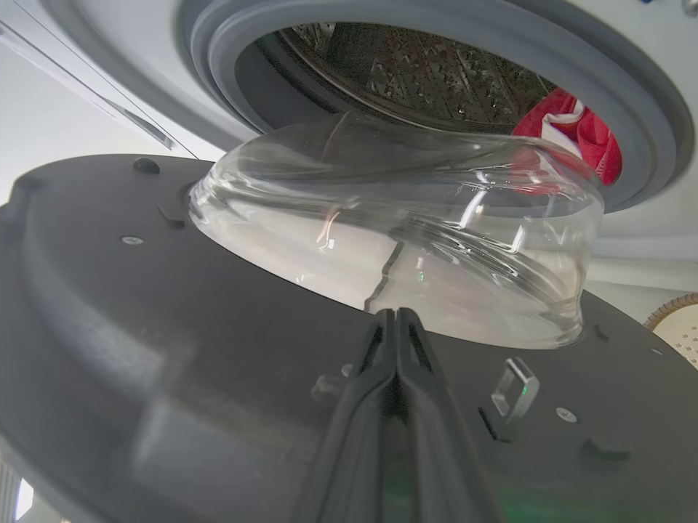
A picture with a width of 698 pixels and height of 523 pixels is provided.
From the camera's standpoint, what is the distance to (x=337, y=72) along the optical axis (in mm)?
316

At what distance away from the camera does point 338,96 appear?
1.062ft

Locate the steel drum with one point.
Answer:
[414,66]

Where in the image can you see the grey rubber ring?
(647,95)

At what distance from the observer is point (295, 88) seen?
291mm

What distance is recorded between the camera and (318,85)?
30.3 centimetres

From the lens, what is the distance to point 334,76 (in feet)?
1.02
